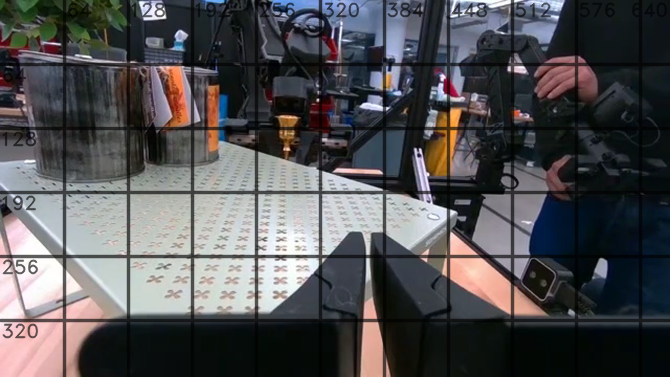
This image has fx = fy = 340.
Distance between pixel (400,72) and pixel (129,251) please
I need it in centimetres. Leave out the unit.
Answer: 453.6
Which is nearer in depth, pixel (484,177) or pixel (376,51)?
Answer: pixel (484,177)
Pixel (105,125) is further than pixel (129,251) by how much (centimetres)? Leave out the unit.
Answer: 8.6
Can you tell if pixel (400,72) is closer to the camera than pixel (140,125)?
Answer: no
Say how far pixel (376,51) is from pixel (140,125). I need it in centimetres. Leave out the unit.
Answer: 456.1
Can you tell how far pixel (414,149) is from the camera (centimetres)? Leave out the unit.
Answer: 80.7
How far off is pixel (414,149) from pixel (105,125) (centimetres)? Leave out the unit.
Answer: 65.7
